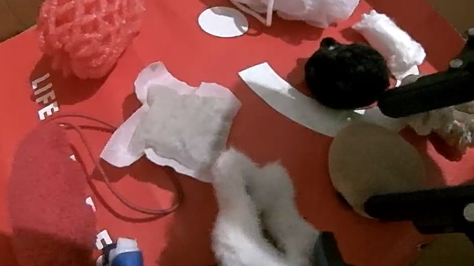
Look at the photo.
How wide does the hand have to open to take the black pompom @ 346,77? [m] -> That'd be about 0.045 metres.
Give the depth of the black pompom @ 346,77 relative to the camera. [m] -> Looks like 0.144 metres.
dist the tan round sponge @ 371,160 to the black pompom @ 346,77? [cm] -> I'd say 4.4 centimetres.
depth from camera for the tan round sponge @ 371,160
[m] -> It's 0.150 metres away.
